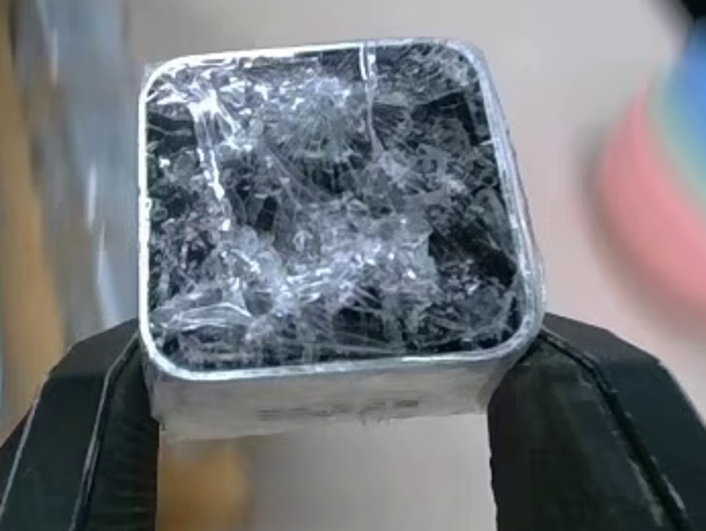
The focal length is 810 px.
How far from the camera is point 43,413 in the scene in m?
0.072

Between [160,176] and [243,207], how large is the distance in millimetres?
11

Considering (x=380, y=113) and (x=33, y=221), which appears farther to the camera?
(x=33, y=221)

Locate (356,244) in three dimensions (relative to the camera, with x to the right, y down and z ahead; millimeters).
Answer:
(0, -2, 88)

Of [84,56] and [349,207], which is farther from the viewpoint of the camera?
[84,56]

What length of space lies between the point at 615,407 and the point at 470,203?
0.027 metres

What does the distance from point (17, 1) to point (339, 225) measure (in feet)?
0.569

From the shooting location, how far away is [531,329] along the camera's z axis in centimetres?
8.5

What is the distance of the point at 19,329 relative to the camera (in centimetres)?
16.0

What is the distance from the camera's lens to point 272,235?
0.088 metres

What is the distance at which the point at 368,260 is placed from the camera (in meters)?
0.087

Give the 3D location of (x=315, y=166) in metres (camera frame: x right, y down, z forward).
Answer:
(-0.004, -0.011, 0.092)

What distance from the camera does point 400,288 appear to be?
0.086m

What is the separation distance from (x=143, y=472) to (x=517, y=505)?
0.039 m

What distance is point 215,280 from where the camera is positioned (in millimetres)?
85

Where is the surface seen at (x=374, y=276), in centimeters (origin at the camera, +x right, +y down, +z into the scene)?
(0.2, 0.1, 8.6)

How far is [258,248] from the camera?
0.087m

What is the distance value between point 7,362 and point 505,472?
104 millimetres

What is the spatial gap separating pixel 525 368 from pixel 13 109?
16.6cm

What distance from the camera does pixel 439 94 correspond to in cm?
9.7
